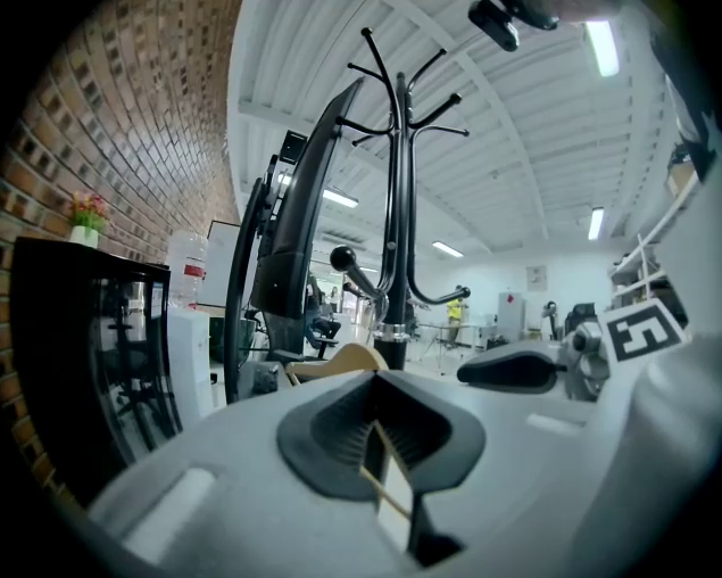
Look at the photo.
Estimate the depth separation of pixel column 524, row 255 relative to pixel column 441, row 197.
Answer: It's 0.60 meters farther away.
If I'm looking through this camera, how far away is pixel column 461, row 313?
Answer: Close to 3.39 meters.
Okay, pixel column 233, row 388 versus pixel column 252, row 162: which one's closer to the camera?
Answer: Pixel column 233, row 388, by the look of it.
distance from pixel column 252, row 162 to pixel column 441, row 197?
Answer: Around 2.81 meters.
I need the actual distance from pixel column 300, row 192 to pixel column 233, row 388, not the on-screen one.
Answer: They're about 0.69 meters apart.
Taking depth into account, what's the distance between pixel column 461, row 313 and pixel column 524, row 255?
Answer: Close to 2.09 meters.
